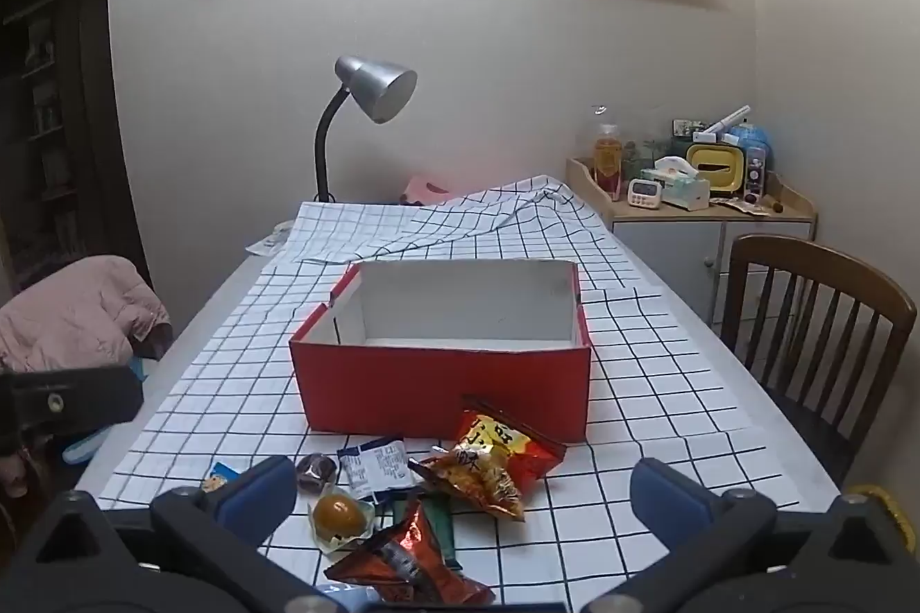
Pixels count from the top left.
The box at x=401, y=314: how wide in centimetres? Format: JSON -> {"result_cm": 27.7}
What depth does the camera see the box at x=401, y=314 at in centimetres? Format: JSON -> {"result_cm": 68.1}
